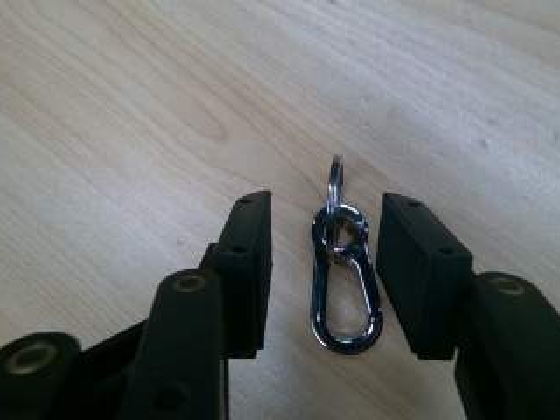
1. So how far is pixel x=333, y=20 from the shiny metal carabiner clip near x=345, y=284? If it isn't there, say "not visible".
9.2 cm
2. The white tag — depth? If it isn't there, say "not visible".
not visible
